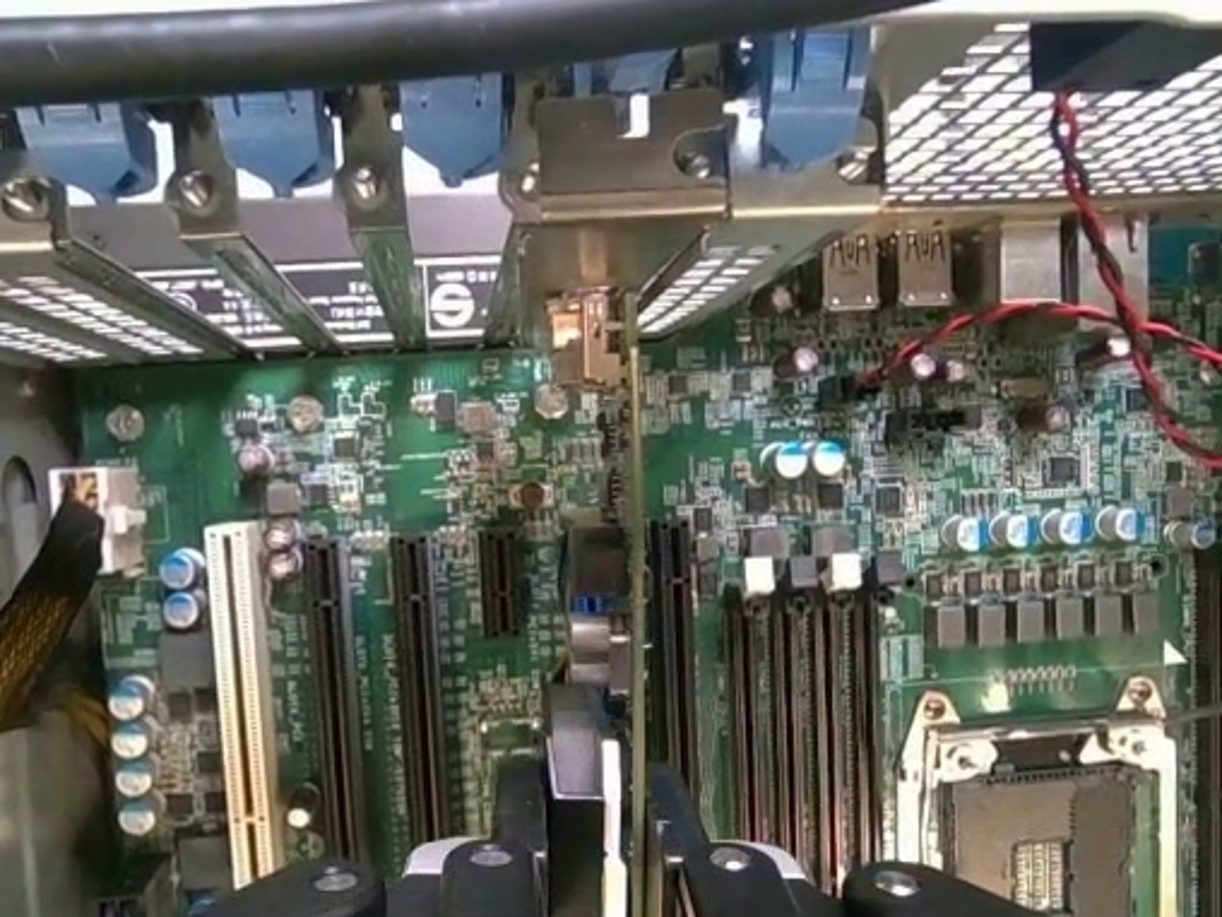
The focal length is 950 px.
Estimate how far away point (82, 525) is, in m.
0.174
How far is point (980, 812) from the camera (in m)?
0.239
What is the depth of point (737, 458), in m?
0.231
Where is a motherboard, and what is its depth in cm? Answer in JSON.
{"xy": [879, 412], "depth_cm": 23.3}
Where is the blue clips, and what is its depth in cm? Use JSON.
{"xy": [87, 148], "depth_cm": 10.1}
